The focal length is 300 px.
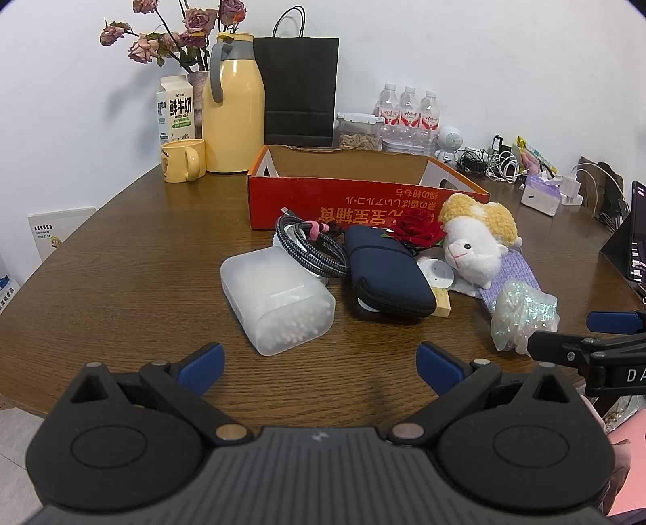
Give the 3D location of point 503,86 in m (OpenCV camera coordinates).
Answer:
(0.602, -0.608, 0.723)

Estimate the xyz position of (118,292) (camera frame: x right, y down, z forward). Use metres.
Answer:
(-0.206, 0.023, 0.257)

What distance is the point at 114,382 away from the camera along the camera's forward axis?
7.1 cm

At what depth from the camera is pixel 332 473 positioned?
0.047 metres

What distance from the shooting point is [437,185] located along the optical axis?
0.519 m

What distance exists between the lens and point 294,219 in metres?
0.313

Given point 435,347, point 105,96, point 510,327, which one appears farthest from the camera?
point 105,96

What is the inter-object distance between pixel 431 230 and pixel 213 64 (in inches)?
19.33

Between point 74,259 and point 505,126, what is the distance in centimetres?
117.8

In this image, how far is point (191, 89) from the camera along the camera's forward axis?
22.88 inches

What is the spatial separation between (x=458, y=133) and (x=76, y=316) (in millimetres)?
965

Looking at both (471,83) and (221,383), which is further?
(471,83)

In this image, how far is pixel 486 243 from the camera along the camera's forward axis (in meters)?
0.261

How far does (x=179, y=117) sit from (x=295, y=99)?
0.940 feet

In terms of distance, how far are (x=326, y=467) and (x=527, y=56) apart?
1206mm

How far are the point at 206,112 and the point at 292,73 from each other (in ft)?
0.791

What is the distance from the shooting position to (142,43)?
425 millimetres

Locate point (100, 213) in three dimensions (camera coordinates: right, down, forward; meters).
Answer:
(-0.388, -0.100, 0.422)

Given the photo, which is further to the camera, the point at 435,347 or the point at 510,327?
the point at 510,327

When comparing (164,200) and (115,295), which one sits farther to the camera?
(164,200)

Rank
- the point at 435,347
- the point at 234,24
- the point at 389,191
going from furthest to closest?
the point at 234,24
the point at 389,191
the point at 435,347

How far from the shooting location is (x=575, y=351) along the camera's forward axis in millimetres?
121

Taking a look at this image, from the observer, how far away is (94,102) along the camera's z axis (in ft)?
2.138
